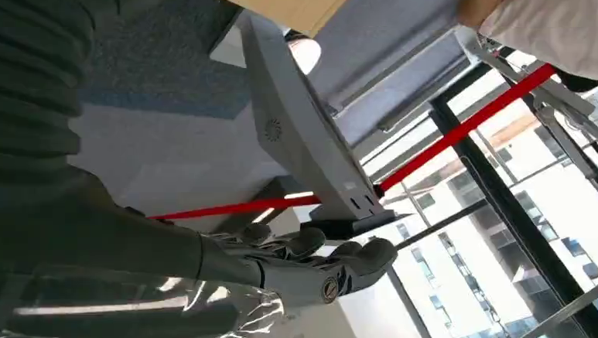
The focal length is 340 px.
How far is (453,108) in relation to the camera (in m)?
3.576

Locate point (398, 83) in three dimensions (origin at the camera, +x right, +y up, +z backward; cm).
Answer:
(83.8, 72.0, -280.0)

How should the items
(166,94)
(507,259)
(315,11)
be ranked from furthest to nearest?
1. (507,259)
2. (166,94)
3. (315,11)

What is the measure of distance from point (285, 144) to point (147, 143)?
3.397ft

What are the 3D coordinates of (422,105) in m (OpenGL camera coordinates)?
(1.264, 0.648, -3.375)

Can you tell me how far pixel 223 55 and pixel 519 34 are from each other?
1231 mm

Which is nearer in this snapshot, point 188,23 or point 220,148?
point 188,23

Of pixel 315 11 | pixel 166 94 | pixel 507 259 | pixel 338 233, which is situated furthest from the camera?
pixel 507 259

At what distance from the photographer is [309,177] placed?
48.94 inches

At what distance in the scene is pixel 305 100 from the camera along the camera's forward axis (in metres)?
1.451

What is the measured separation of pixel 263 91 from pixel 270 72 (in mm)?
87

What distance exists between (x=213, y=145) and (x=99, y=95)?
86.3 centimetres

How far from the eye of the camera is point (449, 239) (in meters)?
3.445

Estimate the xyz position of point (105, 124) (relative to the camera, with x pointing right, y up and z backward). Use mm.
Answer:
(-952, 222, -1659)

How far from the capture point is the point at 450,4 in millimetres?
2134

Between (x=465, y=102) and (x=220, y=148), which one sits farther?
(x=465, y=102)

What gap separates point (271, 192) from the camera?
11.168 ft

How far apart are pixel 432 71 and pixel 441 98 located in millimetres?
650

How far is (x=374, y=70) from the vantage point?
2424mm

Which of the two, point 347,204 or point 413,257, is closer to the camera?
point 347,204

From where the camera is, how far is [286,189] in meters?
3.340

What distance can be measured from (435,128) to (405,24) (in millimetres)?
1864

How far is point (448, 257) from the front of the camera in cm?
342.2
